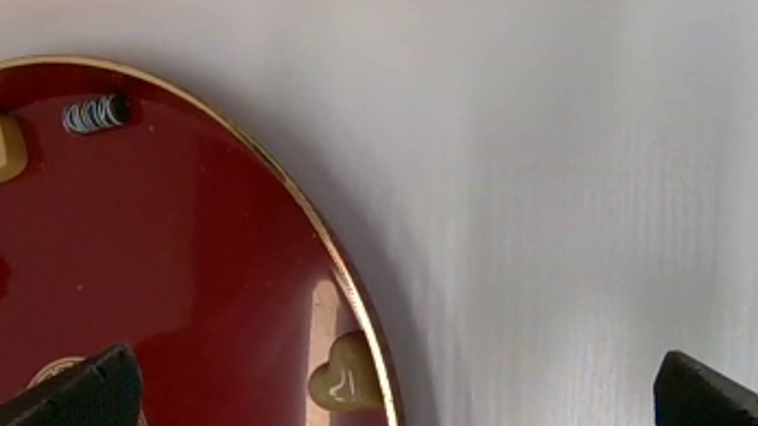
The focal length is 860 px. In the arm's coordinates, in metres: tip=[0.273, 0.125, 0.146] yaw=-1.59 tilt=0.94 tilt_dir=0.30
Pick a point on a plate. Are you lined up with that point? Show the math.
Plate: pixel (156, 234)
Spot straight below the gripper: (567, 323)
Offset right in the picture ≈ -0.158 m
Offset up in the picture ≈ 0.029 m
Picture right, in the arm's axes = (cos(yaw), sin(yaw)) = (cos(-1.59), sin(-1.59)) = (-0.019, -1.000)
Picture up, in the arm's axes = (-sin(yaw), cos(yaw)) = (1.000, -0.019)
Move = offset right × picture right + offset up × picture up = -0.158 × (-0.019, -1.000) + 0.029 × (1.000, -0.019) = (0.032, 0.157) m
New position = tip + move = (0.273, 0.125) + (0.032, 0.157) = (0.305, 0.282) m
Length of the move = √(0.032² + 0.157²) = 0.160 m
Lined up (within 0.02 m)? 0.160 ≥ 0.02, so no
